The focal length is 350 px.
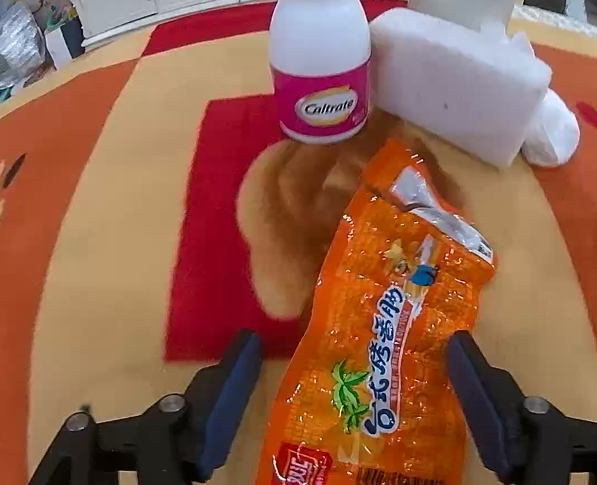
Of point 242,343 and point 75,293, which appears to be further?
point 75,293

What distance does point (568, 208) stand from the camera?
136 mm

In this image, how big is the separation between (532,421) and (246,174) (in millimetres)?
152

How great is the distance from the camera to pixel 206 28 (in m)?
0.27

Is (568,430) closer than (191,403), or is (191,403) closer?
(568,430)

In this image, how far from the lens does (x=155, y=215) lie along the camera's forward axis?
0.16 m

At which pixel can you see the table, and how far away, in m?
[77,201], 0.171 m

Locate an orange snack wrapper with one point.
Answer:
(382, 352)

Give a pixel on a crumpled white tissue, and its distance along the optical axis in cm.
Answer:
(551,130), 13.5 cm

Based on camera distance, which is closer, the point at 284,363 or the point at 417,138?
the point at 284,363

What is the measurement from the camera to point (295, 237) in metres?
0.14

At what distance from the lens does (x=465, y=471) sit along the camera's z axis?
0.09 m

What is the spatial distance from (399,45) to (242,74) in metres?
0.12

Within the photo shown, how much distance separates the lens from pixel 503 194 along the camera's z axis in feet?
0.47

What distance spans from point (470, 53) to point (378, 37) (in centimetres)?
4.4

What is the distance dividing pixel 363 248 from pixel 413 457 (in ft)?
0.24

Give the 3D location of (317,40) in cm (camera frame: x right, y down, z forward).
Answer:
(0.5, -8.4, 12.7)

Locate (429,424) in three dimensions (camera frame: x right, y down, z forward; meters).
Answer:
(0.040, 0.059, 0.095)

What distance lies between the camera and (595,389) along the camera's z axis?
0.09m

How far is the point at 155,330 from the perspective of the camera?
5.05 inches

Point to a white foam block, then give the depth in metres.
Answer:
(456, 85), 0.132 metres
